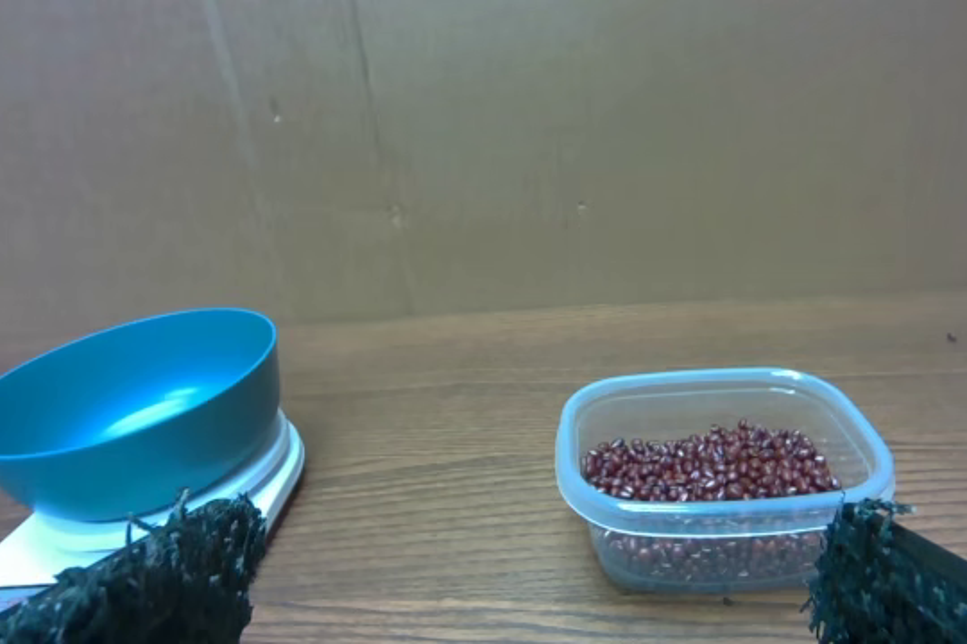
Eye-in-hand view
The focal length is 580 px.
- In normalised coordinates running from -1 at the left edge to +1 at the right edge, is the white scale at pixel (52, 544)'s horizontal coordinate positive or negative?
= negative
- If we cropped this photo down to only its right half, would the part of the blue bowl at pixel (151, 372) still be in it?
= no
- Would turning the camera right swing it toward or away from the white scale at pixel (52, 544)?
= away from
